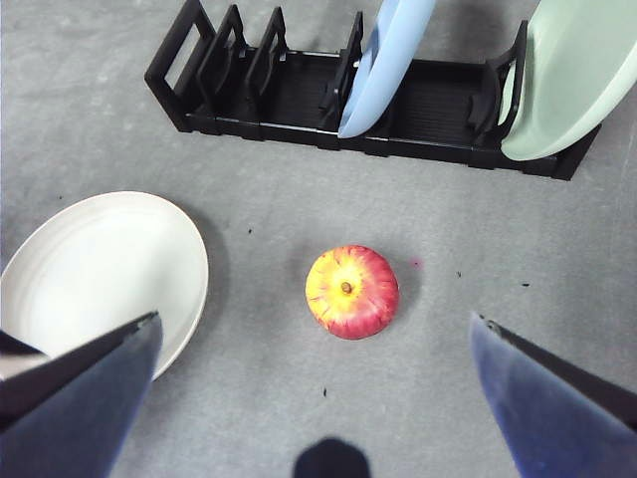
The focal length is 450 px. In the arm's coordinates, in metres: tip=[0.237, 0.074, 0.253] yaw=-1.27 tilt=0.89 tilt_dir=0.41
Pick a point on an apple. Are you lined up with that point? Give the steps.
Apple: pixel (352, 292)
Spot straight below the gripper: (362, 426)
Offset right in the picture: about -0.001 m
Offset up in the picture: about 0.083 m
Picture right, in the arm's axes = (cos(yaw), sin(yaw)) = (cos(-1.27), sin(-1.27)) = (0.296, -0.955)
Picture up, in the arm's axes = (-sin(yaw), cos(yaw)) = (0.955, 0.296)
Move = offset right * picture right + offset up * picture up = -0.001 * (0.296, -0.955) + 0.083 * (0.955, 0.296) = (0.079, 0.026) m
Goal = tip + move = (0.237, 0.074) + (0.079, 0.026) = (0.316, 0.100) m
Distance to move = sqrt(0.079^2 + 0.026^2) = 0.083 m
Lined up (within 0.02 m)? 0.083 >= 0.02, so no
